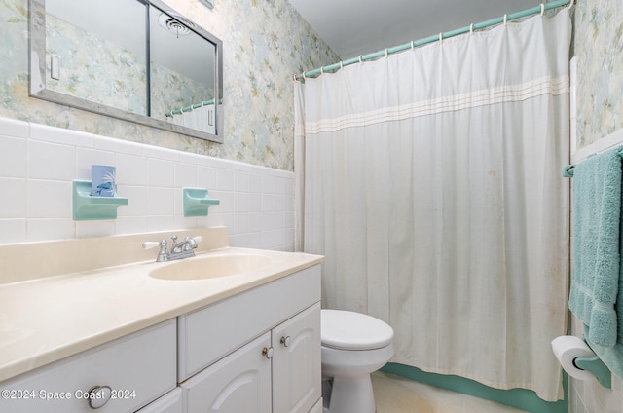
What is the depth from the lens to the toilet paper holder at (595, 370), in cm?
88.2
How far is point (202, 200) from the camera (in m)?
1.20
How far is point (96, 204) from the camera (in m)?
0.87
